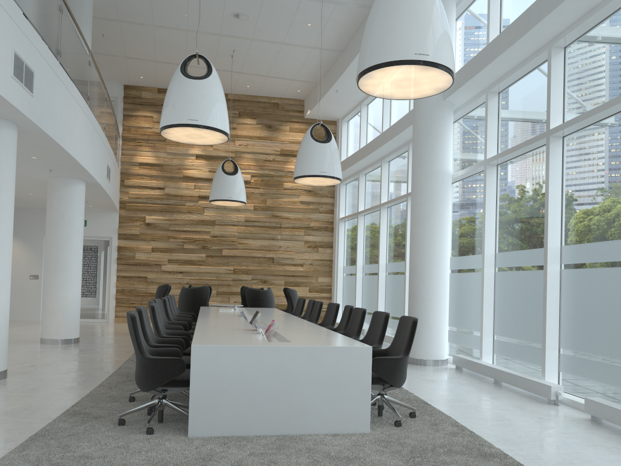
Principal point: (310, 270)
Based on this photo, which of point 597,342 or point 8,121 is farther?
point 8,121

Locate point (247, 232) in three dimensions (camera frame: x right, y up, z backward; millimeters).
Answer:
(-1819, 1088, -15584)

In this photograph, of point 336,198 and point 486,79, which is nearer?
point 486,79

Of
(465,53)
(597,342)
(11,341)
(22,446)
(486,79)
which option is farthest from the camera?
(11,341)

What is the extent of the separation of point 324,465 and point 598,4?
17.9 feet

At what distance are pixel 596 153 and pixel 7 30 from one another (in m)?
6.42

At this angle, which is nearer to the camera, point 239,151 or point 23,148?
point 23,148

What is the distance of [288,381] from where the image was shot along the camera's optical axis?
442cm

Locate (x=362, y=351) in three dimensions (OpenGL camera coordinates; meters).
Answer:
(0.44, -0.69, -4.54)

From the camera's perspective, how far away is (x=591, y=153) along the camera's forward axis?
5.96 meters

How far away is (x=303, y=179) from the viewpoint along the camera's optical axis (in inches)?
374

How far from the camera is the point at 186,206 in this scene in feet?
50.4

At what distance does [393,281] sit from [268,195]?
531 centimetres

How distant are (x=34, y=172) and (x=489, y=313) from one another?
8.15 metres

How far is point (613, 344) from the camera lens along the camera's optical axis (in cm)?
551

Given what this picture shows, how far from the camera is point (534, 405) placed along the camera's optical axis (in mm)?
5912

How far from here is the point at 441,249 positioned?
8.67m

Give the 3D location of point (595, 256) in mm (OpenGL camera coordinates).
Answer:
(3088, 144, -5833)

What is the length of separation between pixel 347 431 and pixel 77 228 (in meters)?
7.60

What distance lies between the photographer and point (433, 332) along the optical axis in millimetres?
8605

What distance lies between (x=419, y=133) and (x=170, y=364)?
20.1ft

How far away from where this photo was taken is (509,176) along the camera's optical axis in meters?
7.69

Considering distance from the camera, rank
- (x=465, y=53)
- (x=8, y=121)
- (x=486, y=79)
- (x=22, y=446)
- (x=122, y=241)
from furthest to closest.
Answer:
(x=122, y=241) > (x=465, y=53) > (x=486, y=79) > (x=8, y=121) > (x=22, y=446)
